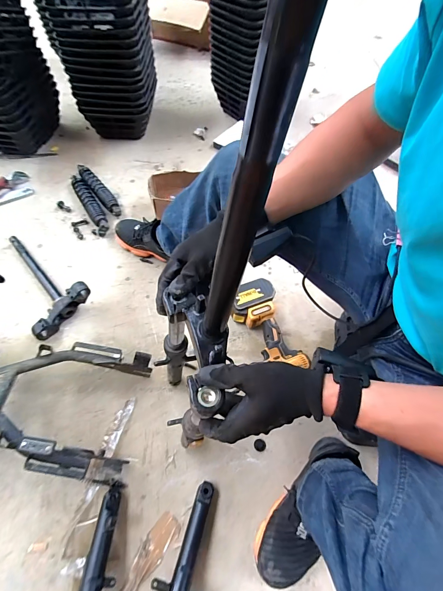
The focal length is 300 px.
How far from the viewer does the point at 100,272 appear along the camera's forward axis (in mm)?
855

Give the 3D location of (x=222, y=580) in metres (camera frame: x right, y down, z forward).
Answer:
(0.002, 0.500, 0.519)

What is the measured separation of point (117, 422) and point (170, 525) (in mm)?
222

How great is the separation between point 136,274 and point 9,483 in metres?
0.540

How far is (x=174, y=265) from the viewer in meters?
0.418

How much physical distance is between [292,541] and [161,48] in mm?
2223

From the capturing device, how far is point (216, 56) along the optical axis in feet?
3.859

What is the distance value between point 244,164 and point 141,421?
621 millimetres

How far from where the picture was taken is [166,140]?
1204mm

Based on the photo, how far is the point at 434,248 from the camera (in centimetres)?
24.1

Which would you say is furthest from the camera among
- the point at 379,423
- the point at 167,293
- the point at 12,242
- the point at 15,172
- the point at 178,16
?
the point at 178,16

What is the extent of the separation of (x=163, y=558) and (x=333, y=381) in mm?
495

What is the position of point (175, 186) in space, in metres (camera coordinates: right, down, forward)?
(-0.155, -0.366, 0.995)

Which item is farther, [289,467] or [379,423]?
[289,467]

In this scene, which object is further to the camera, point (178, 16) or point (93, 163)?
point (178, 16)

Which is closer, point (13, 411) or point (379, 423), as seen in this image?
point (379, 423)

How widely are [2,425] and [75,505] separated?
0.208m

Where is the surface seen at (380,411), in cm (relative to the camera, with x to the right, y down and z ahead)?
(15.1, 11.0, 28.1)

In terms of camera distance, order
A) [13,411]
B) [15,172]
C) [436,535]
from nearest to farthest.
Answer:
[436,535]
[13,411]
[15,172]

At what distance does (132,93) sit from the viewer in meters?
1.042

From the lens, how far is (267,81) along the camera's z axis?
13.4 cm

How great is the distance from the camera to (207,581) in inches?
20.33

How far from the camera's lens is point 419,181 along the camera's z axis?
23.9cm
